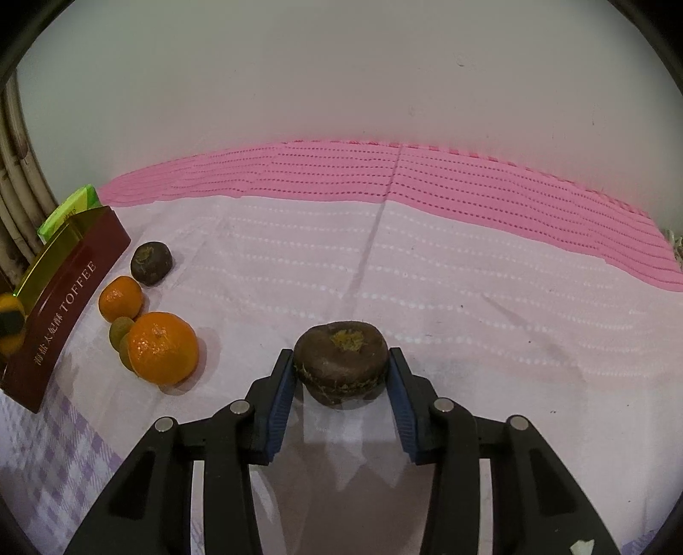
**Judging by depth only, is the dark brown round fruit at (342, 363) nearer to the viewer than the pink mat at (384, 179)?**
yes

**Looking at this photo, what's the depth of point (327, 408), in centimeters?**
approx. 11.3 cm

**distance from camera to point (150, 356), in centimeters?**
approx. 10.3 cm

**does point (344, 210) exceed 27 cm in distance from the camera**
no

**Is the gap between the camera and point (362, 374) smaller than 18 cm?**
yes

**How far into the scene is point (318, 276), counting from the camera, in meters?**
approx. 0.165 m

